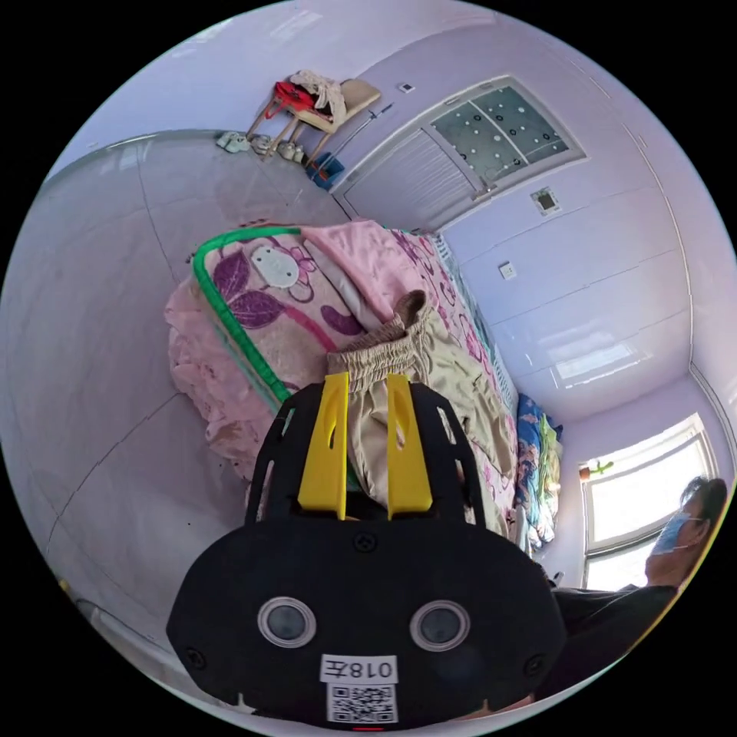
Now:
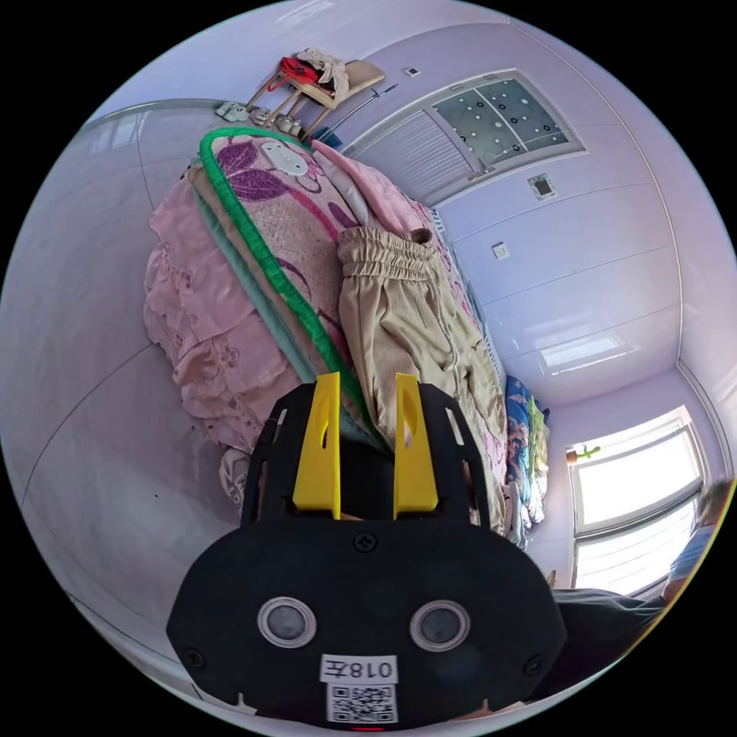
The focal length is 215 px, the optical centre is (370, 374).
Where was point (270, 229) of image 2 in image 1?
[274, 356]
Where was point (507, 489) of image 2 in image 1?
[514, 513]
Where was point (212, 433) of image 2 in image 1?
[237, 469]
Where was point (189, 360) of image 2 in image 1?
[219, 426]
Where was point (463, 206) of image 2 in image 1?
[467, 228]
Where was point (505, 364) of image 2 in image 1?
[517, 382]
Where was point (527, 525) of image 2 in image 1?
[537, 544]
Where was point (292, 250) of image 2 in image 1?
[294, 372]
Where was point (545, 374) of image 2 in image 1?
[559, 387]
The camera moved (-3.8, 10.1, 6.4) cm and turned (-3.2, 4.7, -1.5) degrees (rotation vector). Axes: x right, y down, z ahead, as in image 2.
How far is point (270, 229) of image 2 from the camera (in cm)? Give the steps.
In image 1: (274, 356)
Lens distortion: too large to triangulate
Depth ≈ 16.7 cm
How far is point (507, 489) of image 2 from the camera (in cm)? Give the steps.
In image 1: (514, 513)
Lens distortion: too large to triangulate
Depth ≈ 83.8 cm
